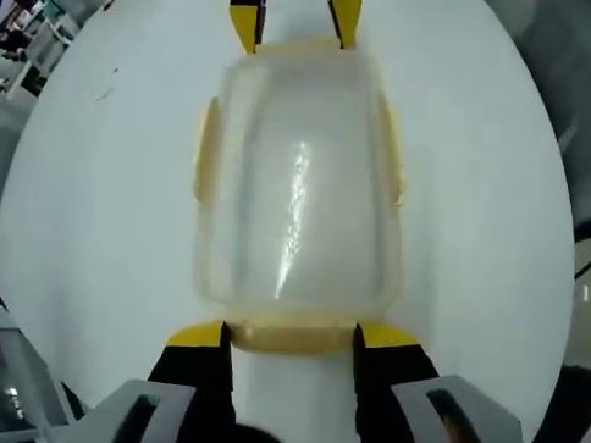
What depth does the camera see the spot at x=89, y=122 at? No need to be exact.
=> 29 cm
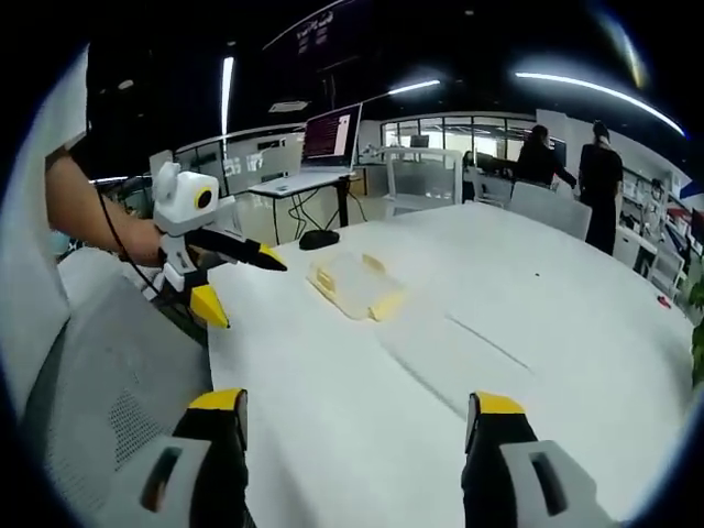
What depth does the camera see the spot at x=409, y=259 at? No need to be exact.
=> 46 cm
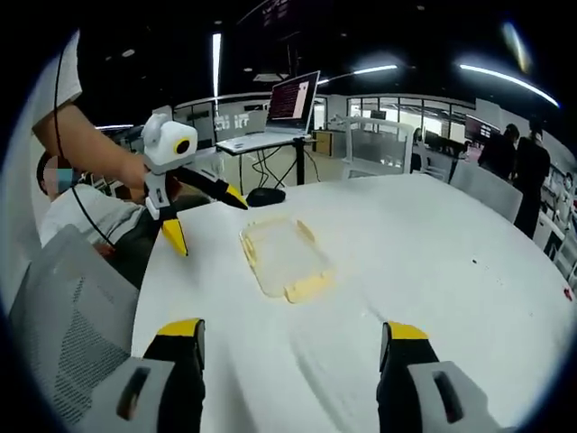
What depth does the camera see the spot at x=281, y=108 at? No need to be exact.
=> 65 cm
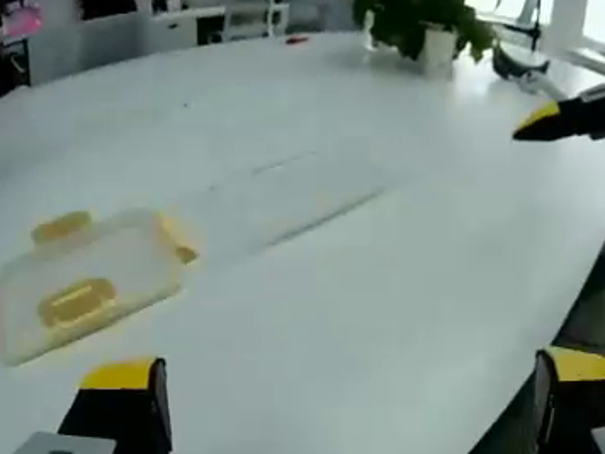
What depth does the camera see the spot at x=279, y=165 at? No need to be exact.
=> 40 cm
